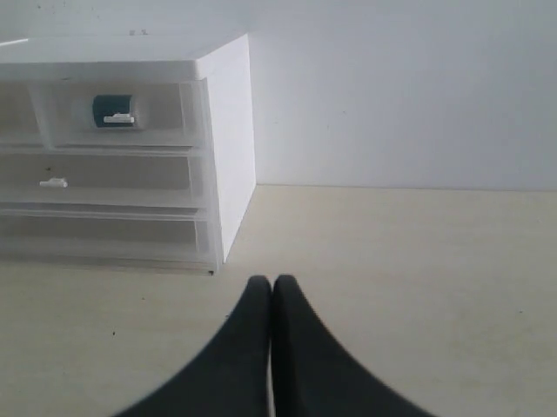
Give me the depth of the spot at (490, 23). Use mm.

Roughly 565 mm.

Camera-to-spot at (426, 345) range? Use mm.

Close to 375 mm.

Range to the spot at (336, 336)? Use mm.

Roughly 388 mm.

Find the distance between the spot at (188, 286) and the camera. Use mm.

That's 469 mm.

From the camera, how far is the spot at (313, 198)? Use mm.

Maybe 664 mm.

For this image, determine the depth of the spot at (280, 391). Use mm.

Close to 91 mm.

